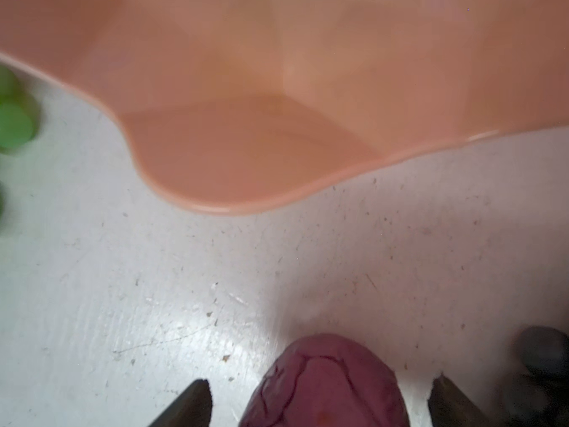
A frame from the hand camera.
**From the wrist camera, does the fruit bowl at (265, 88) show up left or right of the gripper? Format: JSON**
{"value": "left"}

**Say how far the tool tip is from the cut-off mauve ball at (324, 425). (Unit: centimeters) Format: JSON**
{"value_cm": 1.6}

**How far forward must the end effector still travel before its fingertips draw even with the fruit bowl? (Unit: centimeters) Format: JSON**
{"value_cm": 4.6}

